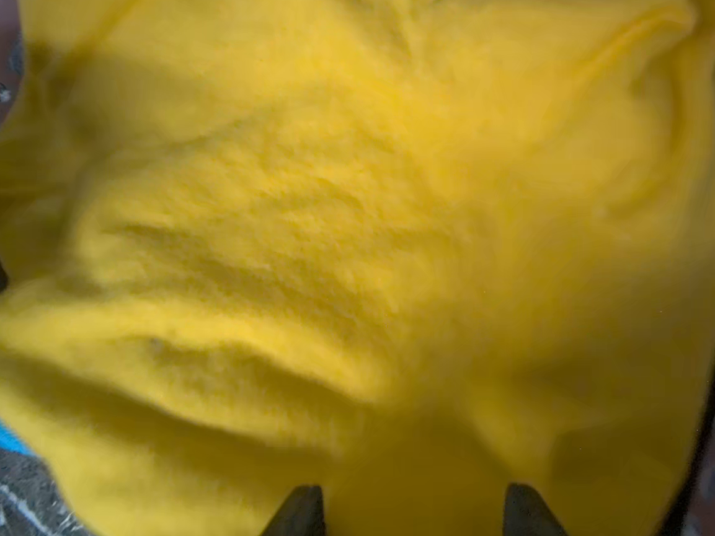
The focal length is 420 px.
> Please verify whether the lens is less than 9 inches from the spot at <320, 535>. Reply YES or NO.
YES
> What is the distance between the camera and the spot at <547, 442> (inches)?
4.1 inches
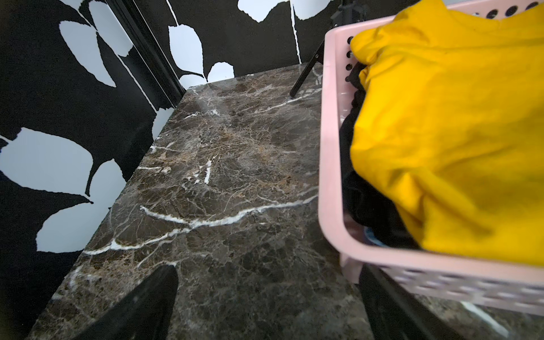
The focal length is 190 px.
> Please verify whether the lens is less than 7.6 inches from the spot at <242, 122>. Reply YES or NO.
NO
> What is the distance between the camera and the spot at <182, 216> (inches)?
8.5 inches
